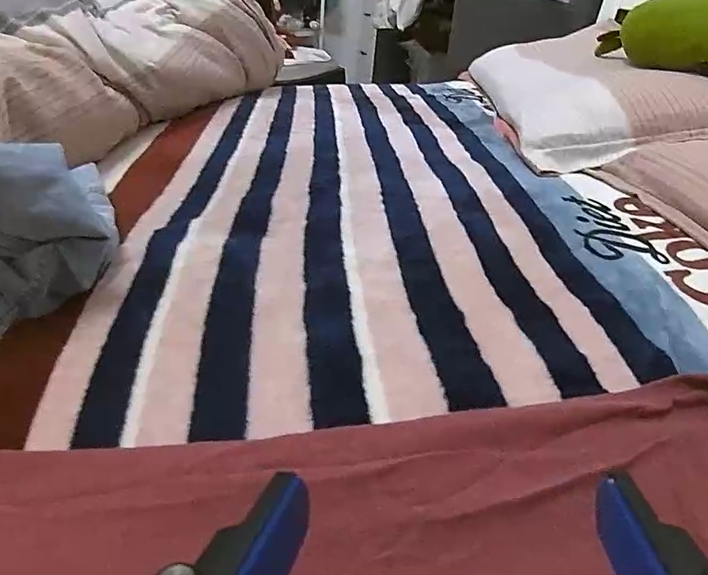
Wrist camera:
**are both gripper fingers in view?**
yes, both are visible

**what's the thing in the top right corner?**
It's a rounded green object that looks like a plush toy or cushion.

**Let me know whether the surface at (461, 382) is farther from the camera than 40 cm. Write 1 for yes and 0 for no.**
0

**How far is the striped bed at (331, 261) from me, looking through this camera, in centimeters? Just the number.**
37.9

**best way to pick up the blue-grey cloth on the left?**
pinch a loose fold and lift gently

